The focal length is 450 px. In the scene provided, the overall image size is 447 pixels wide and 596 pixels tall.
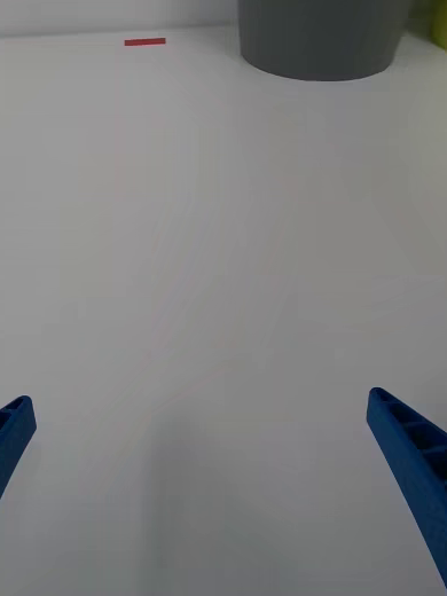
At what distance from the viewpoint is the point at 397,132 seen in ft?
1.132

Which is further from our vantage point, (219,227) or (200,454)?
(219,227)

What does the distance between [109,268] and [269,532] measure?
0.150m

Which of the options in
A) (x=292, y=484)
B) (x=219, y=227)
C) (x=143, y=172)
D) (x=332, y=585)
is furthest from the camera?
(x=143, y=172)

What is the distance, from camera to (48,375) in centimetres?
19.8

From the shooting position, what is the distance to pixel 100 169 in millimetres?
308

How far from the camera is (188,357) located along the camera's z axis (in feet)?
0.677

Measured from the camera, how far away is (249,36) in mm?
418

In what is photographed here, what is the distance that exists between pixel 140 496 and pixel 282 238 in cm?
15.6

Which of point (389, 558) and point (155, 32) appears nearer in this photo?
point (389, 558)

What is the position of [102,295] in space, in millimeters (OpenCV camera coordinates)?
(-62, -2, 230)

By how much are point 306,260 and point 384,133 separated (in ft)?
0.531

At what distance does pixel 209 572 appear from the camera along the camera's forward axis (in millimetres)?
151

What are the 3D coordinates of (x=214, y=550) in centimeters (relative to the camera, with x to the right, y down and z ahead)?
(-0.3, 8.5, 15.5)

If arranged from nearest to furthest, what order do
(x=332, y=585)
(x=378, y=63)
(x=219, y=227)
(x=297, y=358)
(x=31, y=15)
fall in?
(x=332, y=585)
(x=297, y=358)
(x=219, y=227)
(x=378, y=63)
(x=31, y=15)

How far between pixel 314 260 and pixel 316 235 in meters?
0.022

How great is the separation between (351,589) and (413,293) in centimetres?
13.9

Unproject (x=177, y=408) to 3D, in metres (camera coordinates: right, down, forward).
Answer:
(-0.019, 0.046, 0.189)

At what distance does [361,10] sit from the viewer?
14.35 inches

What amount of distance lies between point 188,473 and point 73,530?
0.044 m

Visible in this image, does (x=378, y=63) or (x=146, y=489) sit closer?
(x=146, y=489)

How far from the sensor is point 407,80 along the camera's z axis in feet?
1.349

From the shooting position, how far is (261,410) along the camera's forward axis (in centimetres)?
18.9
